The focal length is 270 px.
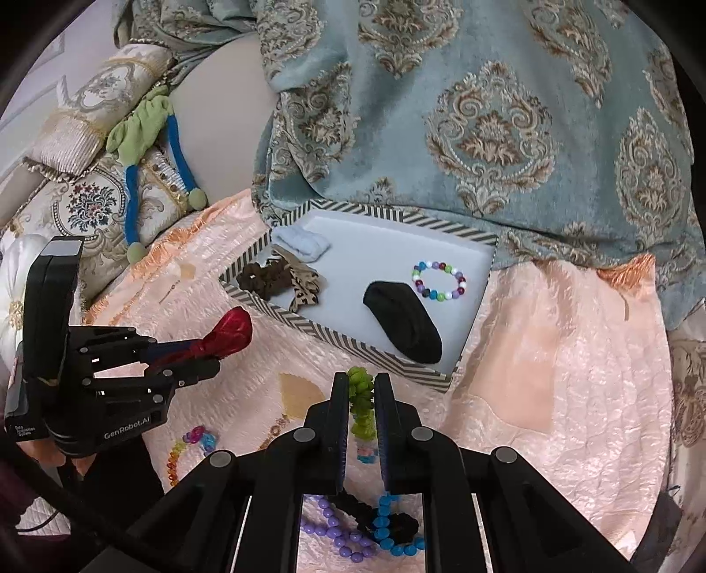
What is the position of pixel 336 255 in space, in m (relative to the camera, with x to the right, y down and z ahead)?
(-0.027, -0.084, 0.395)

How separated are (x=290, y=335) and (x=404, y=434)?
9.93 inches

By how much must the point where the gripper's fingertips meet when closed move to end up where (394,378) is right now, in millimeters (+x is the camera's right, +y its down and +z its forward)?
(37, 28, 128)

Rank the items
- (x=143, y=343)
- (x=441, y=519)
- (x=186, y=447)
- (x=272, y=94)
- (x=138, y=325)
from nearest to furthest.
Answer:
(x=441, y=519)
(x=143, y=343)
(x=186, y=447)
(x=138, y=325)
(x=272, y=94)

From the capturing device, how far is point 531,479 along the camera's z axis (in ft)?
0.16

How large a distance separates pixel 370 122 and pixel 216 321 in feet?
1.30

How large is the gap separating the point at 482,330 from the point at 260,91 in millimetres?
655

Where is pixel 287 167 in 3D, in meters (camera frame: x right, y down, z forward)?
(-0.135, -0.288, 0.472)

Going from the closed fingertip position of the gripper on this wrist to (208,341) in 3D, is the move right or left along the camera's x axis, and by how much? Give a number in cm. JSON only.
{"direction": "left", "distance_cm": 11.8}

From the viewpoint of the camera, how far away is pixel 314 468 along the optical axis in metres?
0.06

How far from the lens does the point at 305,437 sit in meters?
0.07

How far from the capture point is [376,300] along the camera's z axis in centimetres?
28.9

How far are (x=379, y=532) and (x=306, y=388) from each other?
0.512 feet

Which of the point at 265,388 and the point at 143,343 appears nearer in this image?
the point at 143,343

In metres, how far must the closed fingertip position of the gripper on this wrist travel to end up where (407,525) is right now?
0.12

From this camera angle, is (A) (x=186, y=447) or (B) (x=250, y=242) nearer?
(A) (x=186, y=447)

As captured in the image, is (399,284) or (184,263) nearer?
(399,284)

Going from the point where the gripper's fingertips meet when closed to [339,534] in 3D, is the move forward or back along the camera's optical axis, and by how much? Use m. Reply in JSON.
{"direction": "forward", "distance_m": 0.021}

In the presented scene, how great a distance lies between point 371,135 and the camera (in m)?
0.39

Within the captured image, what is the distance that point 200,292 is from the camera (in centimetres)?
36.9

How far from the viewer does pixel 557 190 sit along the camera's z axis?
0.953 ft

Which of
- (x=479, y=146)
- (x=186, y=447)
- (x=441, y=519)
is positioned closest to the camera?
(x=441, y=519)

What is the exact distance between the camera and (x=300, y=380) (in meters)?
0.27

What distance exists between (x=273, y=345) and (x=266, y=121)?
53.0 centimetres

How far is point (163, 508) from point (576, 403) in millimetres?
315

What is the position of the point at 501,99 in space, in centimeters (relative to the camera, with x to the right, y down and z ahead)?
(22.1, -32.2, 27.1)

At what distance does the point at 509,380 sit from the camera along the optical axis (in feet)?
0.75
